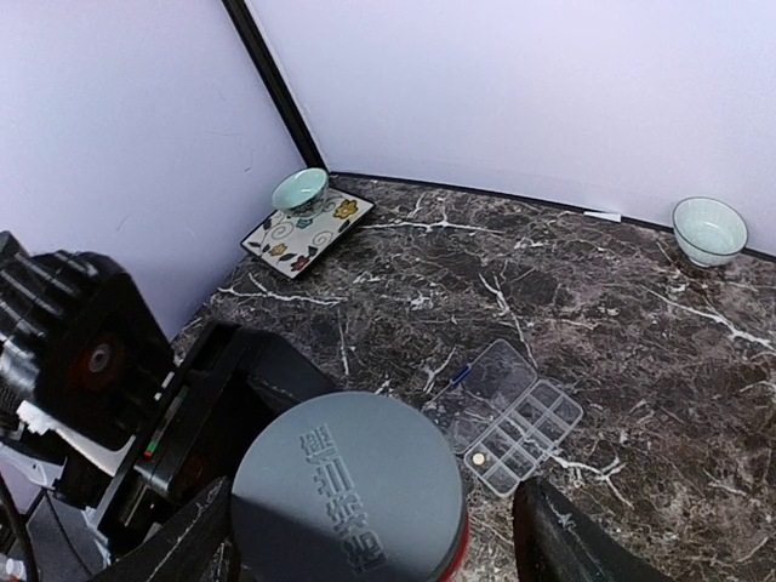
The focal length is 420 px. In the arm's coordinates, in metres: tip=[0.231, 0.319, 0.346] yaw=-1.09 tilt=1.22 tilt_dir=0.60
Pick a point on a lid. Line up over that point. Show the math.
Lid: pixel (348, 490)
Where the gripper would land: (378, 502)
Gap right in the image ≈ 0.000 m
Gap up in the image ≈ -0.001 m
Image right, in the arm's axes = (cos(yaw), sin(yaw)) = (cos(-1.09), sin(-1.09)) = (0.462, -0.887)
Image up, in the arm's axes = (-sin(yaw), cos(yaw)) = (0.887, 0.462)
Move = gap right × image right + gap up × image up = 0.000 × (0.462, -0.887) + (-0.001) × (0.887, 0.462) = (-0.001, 0.000) m
New position = tip + move = (0.231, 0.319) + (-0.001, 0.000) = (0.230, 0.319) m
Length of the move = √((-0.001)² + 0.000²) = 0.001 m
Already lined up (within 0.02 m)? 0.001 < 0.02, so yes
